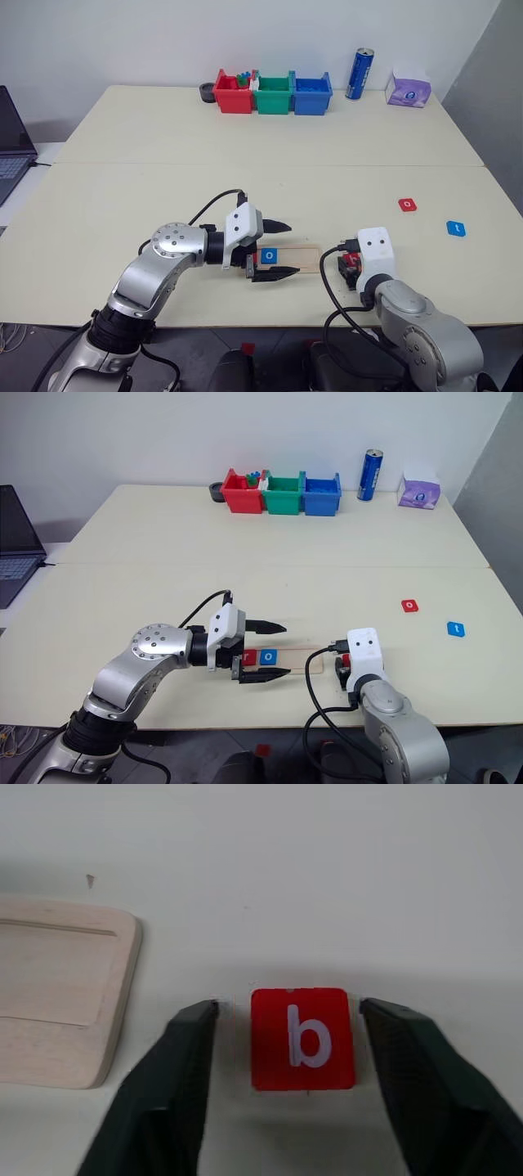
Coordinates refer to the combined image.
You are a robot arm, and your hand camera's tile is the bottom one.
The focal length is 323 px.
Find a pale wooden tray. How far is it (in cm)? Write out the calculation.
Pixel: (61, 996)
Opposite edges: (55, 1086), (72, 903)
Size in the image = sqrt((72 - 55)**2 + (1086 - 903)**2) = 184 px
Real size ~ 6.2 cm
Depth = focal length * real size / size in the image = 323 * 6.2 / 184 = 10.9 cm
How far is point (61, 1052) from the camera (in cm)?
9.9
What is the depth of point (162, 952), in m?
0.12
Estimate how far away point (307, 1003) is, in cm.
10.0
